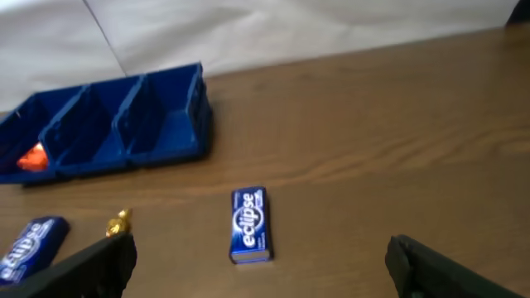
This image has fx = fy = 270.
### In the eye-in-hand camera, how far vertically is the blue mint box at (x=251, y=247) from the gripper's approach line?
12.0 centimetres down

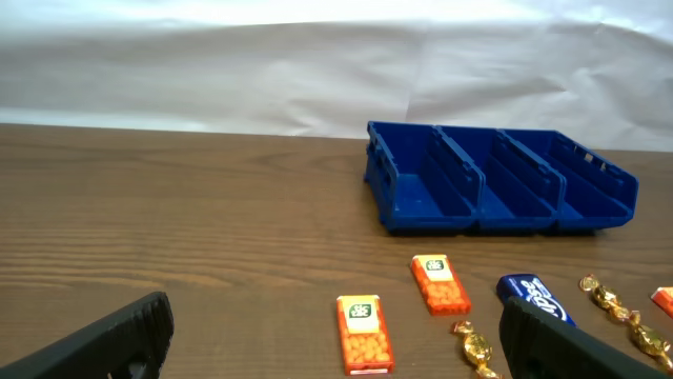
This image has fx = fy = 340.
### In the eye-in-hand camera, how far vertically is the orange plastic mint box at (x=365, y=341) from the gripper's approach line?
14.9 centimetres down

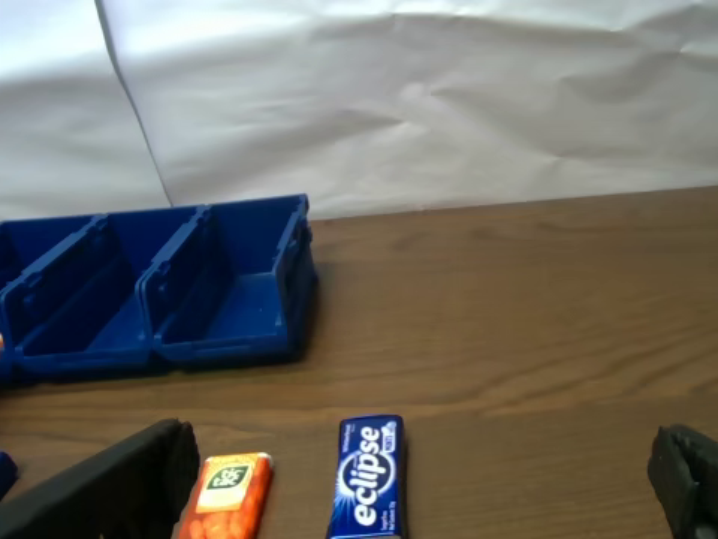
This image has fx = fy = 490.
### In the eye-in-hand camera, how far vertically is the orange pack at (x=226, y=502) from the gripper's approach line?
15.6 centimetres down

